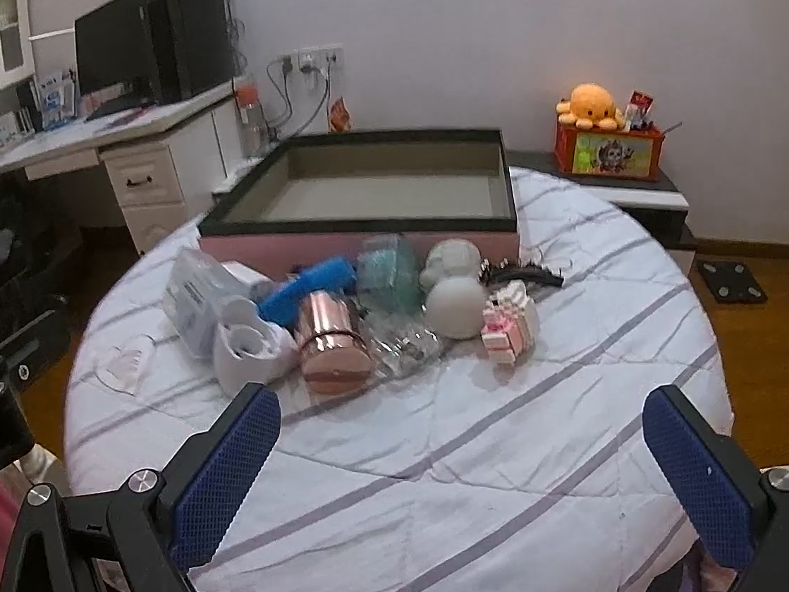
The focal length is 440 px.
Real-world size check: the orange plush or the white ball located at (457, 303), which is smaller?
the white ball

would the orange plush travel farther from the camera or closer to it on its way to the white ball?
closer

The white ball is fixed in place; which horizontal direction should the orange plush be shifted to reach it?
left

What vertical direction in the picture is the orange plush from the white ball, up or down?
up

